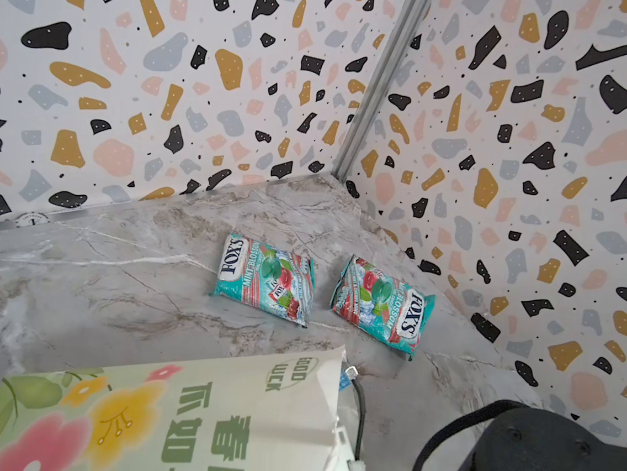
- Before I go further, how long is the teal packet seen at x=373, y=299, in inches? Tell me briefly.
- I'd put the teal packet seen at x=373, y=299 at 5.6 in.
